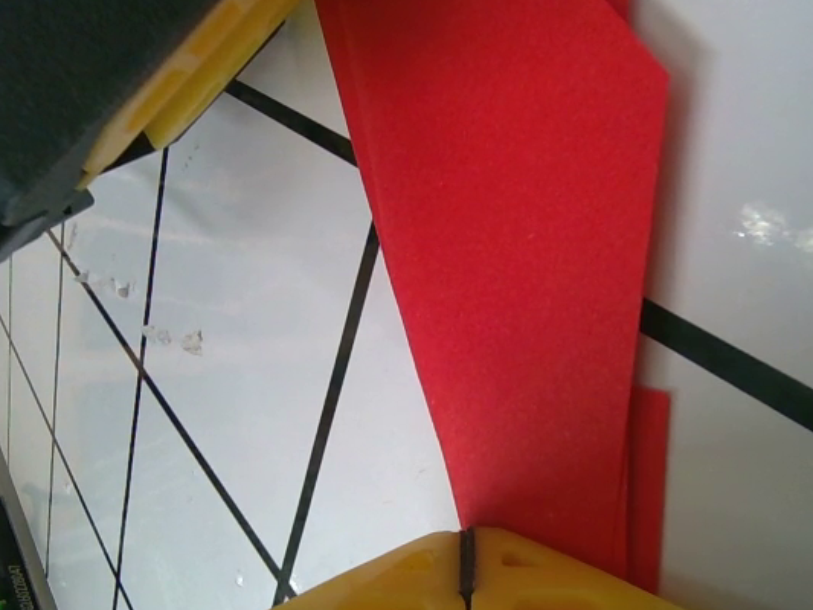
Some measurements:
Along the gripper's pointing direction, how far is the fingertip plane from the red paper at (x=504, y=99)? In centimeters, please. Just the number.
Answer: 2.1
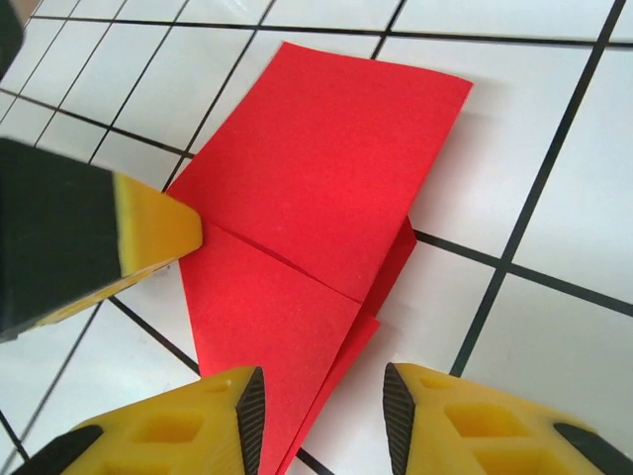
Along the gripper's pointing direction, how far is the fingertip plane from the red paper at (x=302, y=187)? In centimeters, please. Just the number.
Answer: 10.0
